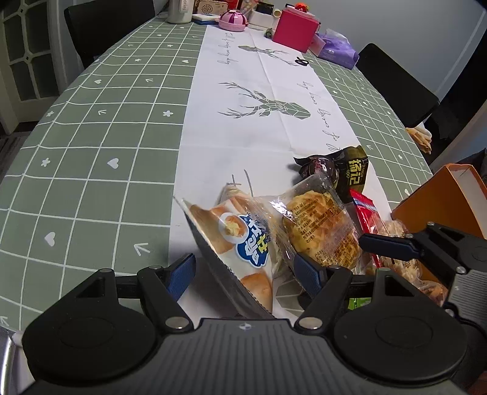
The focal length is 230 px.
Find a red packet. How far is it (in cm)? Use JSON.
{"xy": [371, 222], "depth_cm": 22.5}
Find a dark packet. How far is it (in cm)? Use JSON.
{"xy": [345, 166], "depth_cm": 24.8}
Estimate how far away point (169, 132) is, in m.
0.257
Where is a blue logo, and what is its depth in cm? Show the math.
Position in the image: (252, 250)
Opposite edges: (250, 263), (254, 221)
Apparent size = sqrt((254 - 250)**2 + (263 - 221)**2) = 42 px
Physical size ~ 2.8 cm
Depth = focal length * physical size / apparent size = 230 * 2.8 / 42 = 15.3 cm
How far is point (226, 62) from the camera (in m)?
0.403
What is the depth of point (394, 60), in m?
0.597
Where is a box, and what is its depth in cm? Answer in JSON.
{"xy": [296, 29], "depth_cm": 52.7}
